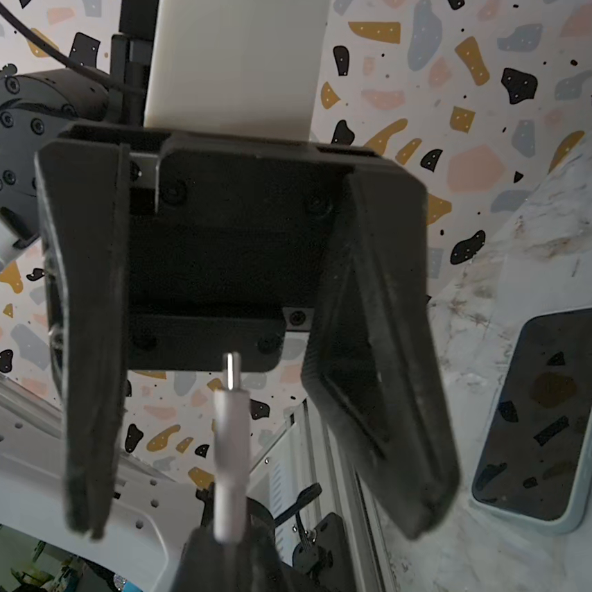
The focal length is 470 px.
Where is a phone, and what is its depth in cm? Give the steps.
Position in the image: (540, 450)
Endpoints: (521, 523), (575, 309)
Span in the image = √((575 - 521)² + (523 - 309)²) = 221 px
Actual span ≈ 14.9 cm
Distance = focal length · actual span / span in the image = 470 · 14.9 / 221 = 31.7 cm
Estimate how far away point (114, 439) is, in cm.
7.0
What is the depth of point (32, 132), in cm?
19.7
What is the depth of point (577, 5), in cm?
48.3
